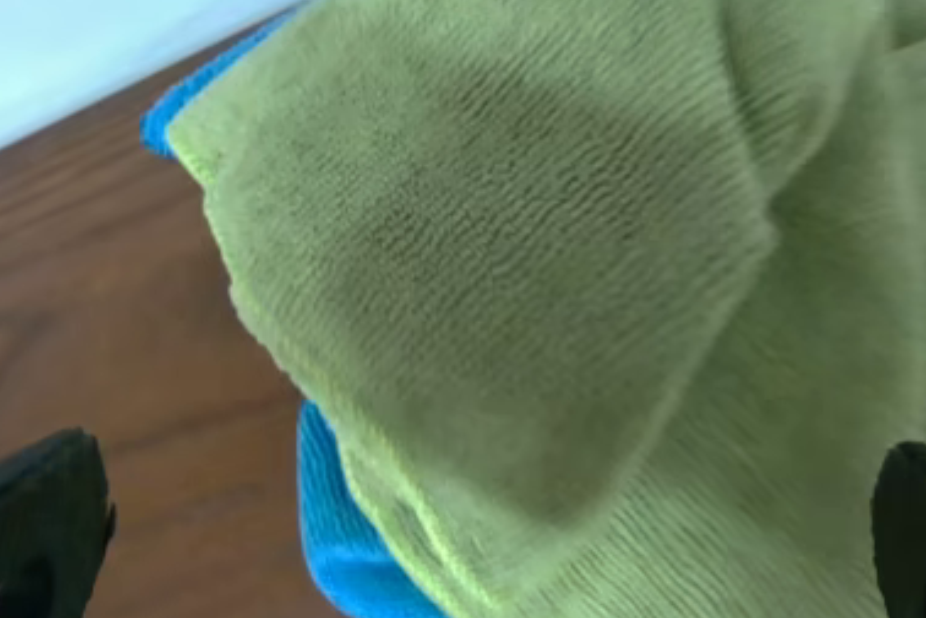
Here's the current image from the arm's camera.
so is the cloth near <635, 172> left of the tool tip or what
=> No
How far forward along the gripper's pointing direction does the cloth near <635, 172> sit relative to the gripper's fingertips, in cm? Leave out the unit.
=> 4.5
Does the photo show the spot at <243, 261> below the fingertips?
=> No
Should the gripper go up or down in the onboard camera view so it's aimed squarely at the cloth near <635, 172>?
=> up
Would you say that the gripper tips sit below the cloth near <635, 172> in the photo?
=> Yes
